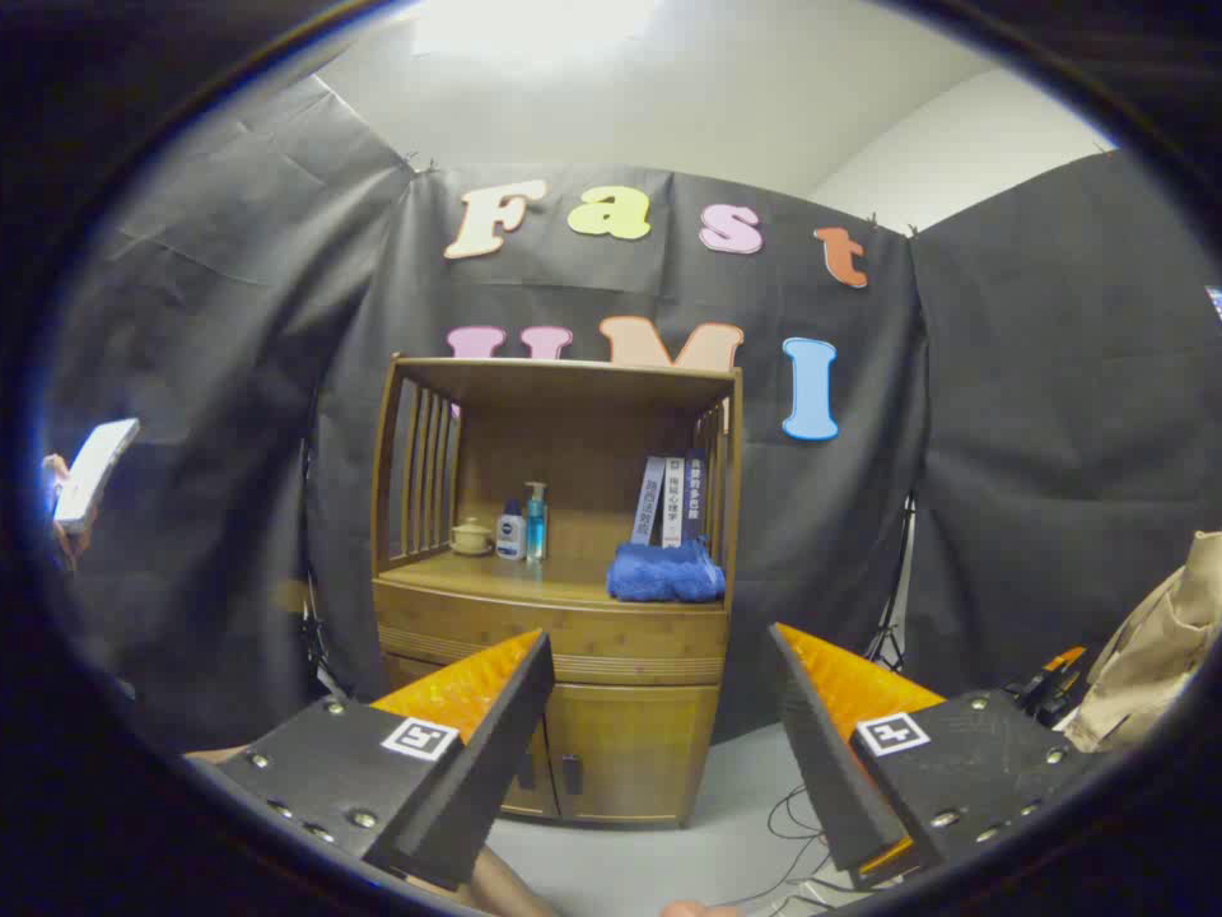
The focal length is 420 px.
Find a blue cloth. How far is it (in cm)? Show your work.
Position in the image: (657, 575)
Endpoints: (609, 570), (721, 570)
Size in pixels = 721 − 609 = 112 px
Real size ≈ 16.4 cm
Depth = focal length × real size / size in pixels = 420 × 16.4 / 112 = 61.5 cm
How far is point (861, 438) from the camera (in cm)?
102.9
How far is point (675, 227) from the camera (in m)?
0.988
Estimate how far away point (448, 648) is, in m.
0.520
